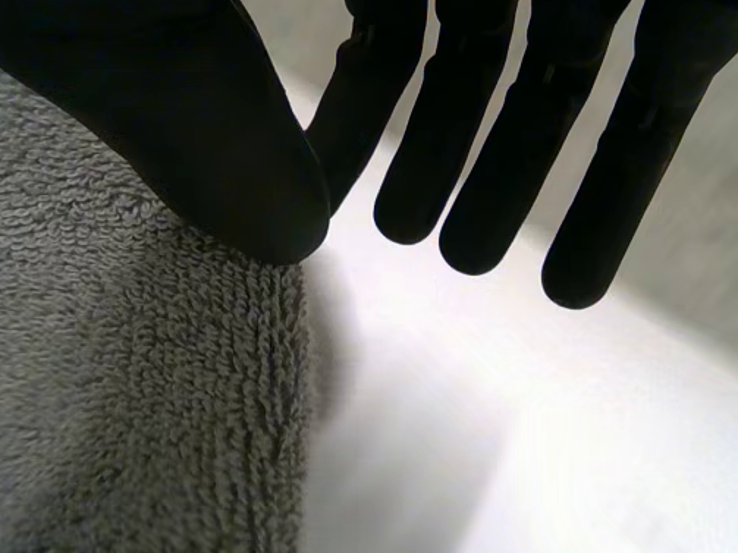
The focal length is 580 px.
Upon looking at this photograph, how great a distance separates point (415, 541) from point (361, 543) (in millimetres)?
24

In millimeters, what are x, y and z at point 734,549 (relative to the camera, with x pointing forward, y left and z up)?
(307, -204, -153)

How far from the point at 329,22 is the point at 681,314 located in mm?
531

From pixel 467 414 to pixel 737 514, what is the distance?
19.2 cm

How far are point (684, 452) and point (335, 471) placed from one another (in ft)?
0.890

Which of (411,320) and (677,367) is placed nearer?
(411,320)

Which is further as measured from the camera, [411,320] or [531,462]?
[411,320]

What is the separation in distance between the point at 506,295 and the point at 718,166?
0.281 m

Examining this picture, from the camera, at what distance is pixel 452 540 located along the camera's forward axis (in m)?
0.232

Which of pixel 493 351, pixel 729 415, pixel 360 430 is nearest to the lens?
pixel 360 430

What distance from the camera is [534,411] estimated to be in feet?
1.112

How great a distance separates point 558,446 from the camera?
31.9 centimetres

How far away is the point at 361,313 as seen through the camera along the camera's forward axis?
1.139 ft

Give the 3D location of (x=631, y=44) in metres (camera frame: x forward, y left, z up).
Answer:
(0.567, -0.262, 0.232)

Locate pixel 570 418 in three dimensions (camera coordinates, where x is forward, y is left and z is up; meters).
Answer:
(0.350, -0.125, -0.088)

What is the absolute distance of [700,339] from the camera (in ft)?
1.992

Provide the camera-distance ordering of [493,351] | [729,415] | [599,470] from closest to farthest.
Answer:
1. [599,470]
2. [493,351]
3. [729,415]

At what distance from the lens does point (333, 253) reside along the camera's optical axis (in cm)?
39.6

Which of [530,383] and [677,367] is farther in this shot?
[677,367]

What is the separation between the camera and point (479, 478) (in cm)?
26.9

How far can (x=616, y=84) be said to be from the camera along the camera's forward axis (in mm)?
584

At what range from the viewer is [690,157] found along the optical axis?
570 mm

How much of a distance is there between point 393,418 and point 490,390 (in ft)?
0.276
